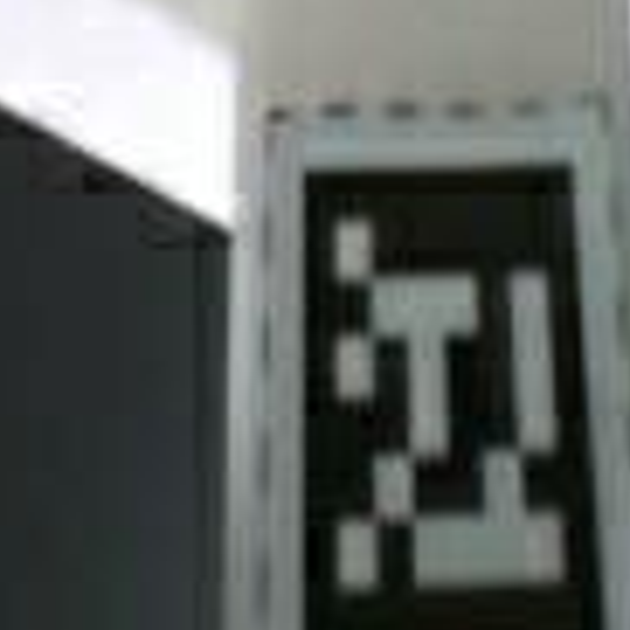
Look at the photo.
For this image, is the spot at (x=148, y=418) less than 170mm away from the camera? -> no
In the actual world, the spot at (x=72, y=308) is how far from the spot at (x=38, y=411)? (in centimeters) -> 2.7cm
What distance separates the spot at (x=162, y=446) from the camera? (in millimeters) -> 241mm
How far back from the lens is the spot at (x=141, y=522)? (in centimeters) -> 25.9cm
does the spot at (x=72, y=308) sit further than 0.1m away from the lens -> yes
